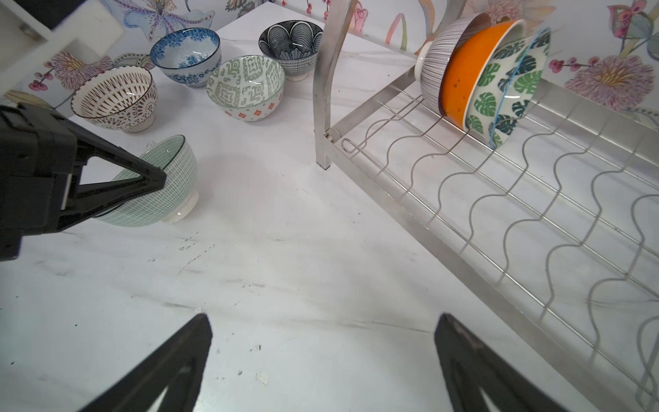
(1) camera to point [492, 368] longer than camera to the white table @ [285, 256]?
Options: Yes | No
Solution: No
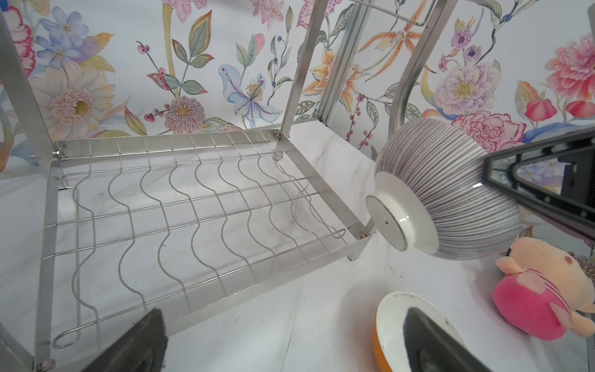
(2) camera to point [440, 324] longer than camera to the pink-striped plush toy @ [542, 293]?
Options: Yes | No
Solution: No
